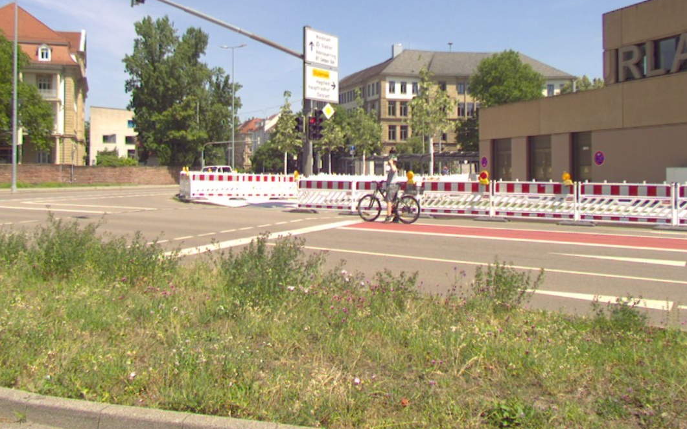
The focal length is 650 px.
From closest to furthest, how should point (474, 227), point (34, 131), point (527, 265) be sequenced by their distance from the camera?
point (527, 265) < point (474, 227) < point (34, 131)

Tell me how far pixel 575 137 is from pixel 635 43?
5.02m

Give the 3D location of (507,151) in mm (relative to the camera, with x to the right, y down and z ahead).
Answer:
(8381, -3177, 33761)

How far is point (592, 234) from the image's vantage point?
14.2 metres

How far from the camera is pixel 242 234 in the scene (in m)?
13.9

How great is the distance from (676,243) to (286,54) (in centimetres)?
1296

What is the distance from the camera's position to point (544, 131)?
99.3ft

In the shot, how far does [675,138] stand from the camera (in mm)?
23855

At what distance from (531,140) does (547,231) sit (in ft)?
57.4

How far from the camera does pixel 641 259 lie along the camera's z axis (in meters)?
10.7

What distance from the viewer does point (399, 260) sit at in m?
10.6

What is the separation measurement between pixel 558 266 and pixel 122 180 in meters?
71.8

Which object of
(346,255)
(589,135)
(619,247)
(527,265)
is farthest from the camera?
(589,135)

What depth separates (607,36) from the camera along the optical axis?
26.5 meters

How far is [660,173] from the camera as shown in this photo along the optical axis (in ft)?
80.5

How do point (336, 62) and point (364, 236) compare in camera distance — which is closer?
point (364, 236)

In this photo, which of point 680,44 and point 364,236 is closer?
point 364,236

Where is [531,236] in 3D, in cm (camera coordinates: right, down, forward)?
(378, 42, 1350)

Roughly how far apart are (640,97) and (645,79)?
2.41 feet

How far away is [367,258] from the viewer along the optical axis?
1061 cm

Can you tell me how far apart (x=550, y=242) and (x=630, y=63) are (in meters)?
15.8

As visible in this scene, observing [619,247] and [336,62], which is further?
[336,62]

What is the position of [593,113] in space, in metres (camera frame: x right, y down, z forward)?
(10.38, -4.15, 27.47)
